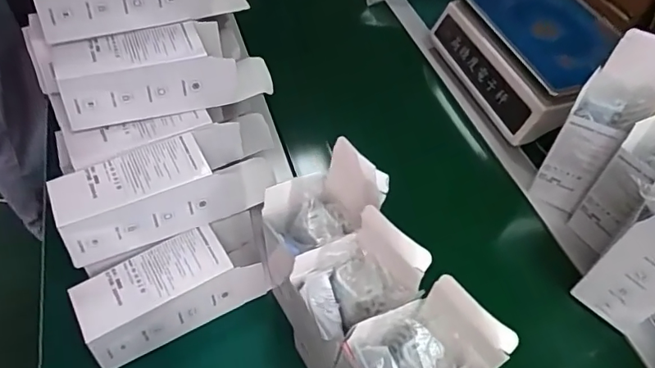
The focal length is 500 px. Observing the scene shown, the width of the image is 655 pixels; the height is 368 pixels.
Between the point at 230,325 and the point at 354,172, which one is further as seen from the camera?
the point at 230,325

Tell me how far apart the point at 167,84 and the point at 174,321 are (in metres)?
0.27

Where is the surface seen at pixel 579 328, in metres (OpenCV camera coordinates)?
(0.328, 0.187, 0.686)

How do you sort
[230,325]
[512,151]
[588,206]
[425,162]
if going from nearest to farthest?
[230,325], [588,206], [512,151], [425,162]

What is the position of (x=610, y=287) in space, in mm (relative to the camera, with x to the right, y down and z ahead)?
(314, 113, 580)

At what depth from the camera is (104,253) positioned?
54.4 cm

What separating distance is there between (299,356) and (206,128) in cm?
28.3

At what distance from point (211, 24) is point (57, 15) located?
0.567ft

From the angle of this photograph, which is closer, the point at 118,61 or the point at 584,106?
the point at 118,61

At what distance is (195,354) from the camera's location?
0.57m

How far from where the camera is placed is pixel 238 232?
0.63 meters

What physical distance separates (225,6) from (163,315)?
1.213 ft

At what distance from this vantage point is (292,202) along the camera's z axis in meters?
0.49

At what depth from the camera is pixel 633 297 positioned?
562 mm

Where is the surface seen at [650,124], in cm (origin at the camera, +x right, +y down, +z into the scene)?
(35.3, -6.7, 56.0)

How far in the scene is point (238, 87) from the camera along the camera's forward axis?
603 mm

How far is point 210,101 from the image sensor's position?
60.0 cm

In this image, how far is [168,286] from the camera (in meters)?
0.54

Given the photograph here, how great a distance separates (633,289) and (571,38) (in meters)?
0.40

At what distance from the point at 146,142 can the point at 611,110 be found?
1.803 ft

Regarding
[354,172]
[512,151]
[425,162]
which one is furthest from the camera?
[425,162]

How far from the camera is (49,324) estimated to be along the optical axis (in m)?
0.54
